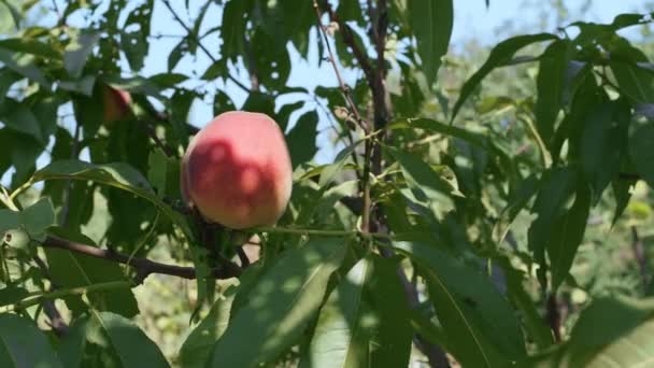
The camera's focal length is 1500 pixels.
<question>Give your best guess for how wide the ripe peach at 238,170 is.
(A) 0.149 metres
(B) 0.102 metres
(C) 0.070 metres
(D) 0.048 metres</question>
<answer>C</answer>
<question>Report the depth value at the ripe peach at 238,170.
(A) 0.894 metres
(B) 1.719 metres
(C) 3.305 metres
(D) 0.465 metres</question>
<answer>A</answer>
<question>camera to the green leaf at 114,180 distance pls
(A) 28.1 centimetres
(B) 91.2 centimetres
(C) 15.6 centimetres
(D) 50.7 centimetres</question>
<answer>B</answer>
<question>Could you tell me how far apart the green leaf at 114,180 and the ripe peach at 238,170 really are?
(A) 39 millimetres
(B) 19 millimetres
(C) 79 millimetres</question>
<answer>C</answer>
